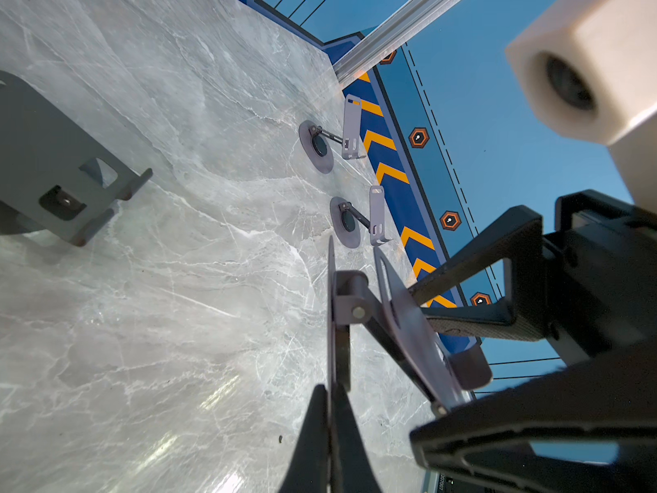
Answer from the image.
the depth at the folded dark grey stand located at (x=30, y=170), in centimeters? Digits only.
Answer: 14.2
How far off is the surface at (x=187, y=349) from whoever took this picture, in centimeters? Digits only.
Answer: 19.9
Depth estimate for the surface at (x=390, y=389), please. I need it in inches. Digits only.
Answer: 16.0
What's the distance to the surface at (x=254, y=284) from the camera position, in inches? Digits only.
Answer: 10.3
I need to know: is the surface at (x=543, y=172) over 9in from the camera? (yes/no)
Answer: Yes.
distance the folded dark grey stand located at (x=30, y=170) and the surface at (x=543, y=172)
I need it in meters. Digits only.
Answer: 0.706
